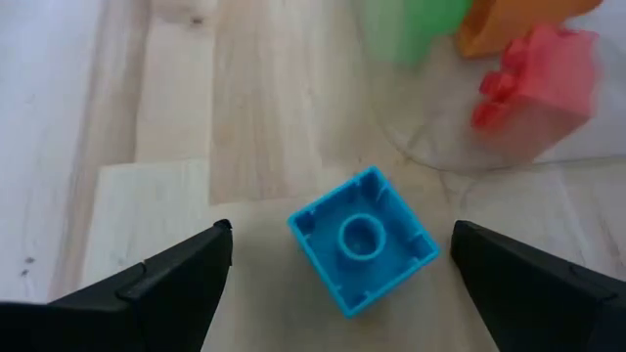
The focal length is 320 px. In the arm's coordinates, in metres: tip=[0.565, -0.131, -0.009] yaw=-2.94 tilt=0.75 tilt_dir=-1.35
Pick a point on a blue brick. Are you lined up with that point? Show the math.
Blue brick: at (364, 238)
Going straight down, the gripper lands at: (345, 234)
Gap right in the picture ≈ 0.004 m
Gap up in the picture ≈ -0.004 m
Picture right, in the arm's axes = (cos(yaw), sin(yaw)) = (cos(-2.94), sin(-2.94)) = (-0.980, -0.200)
Picture up, in the arm's axes = (-sin(yaw), cos(yaw)) = (0.200, -0.980)
Move = gap right · picture right + gap up · picture up = 0.004 · (-0.980, -0.200) + (-0.004) · (0.200, -0.980) = (-0.005, 0.003) m
New position = tip + move = (0.565, -0.131) + (-0.005, 0.003) = (0.560, -0.128) m
Distance to move = √((-0.005)² + 0.003²) = 0.006 m
Lined up (within 0.02 m)? 0.006 < 0.02, so yes
